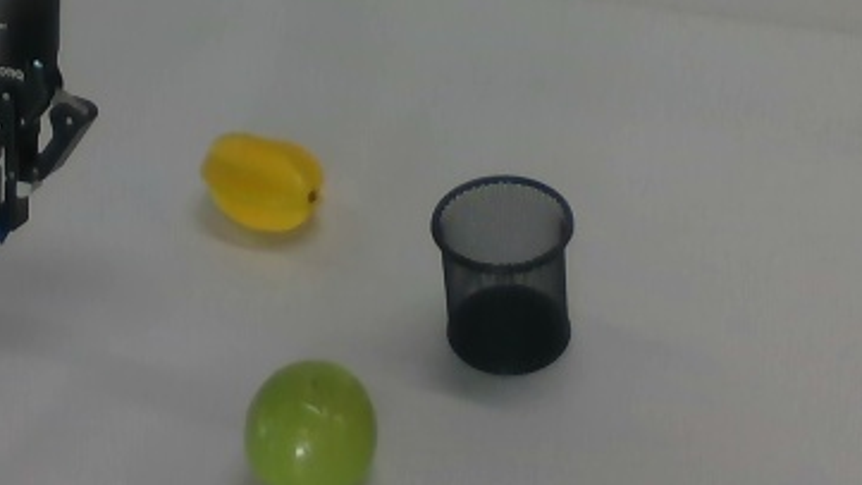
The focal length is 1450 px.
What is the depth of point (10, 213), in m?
0.988
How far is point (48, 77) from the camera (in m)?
0.952
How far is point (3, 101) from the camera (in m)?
0.954
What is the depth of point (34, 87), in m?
0.953
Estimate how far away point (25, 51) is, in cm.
93.4
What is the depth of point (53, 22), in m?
0.952
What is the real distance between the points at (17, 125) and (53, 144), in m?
0.028
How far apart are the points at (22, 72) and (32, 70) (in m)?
0.008
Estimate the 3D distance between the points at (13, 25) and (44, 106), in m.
0.065
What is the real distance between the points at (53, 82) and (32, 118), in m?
0.028
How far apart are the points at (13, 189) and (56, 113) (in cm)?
6.6
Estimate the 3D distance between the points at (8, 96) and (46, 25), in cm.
5.5
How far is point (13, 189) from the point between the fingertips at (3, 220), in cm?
3.6
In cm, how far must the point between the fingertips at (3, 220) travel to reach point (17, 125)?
8.4
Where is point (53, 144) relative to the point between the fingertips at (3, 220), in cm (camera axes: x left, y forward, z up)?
-4.2, -4.8, 5.7
